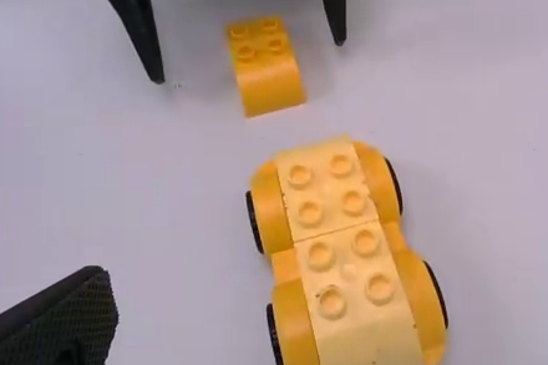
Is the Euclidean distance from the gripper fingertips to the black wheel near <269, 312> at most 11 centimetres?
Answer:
yep
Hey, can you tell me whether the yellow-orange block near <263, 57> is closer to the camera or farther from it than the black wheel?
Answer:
farther
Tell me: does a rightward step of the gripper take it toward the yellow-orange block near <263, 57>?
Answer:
nope
